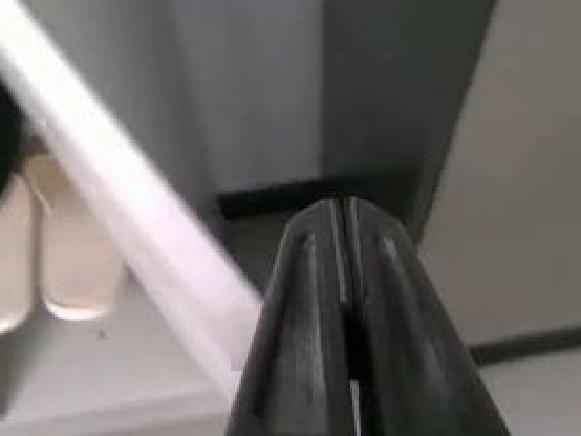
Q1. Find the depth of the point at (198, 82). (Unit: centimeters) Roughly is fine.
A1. about 78cm

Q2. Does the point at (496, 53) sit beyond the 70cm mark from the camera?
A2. no

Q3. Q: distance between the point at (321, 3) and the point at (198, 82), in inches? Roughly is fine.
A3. about 7in

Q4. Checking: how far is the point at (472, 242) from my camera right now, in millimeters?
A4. about 531mm

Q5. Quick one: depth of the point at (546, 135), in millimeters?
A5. about 407mm

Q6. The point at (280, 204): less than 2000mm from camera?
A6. yes

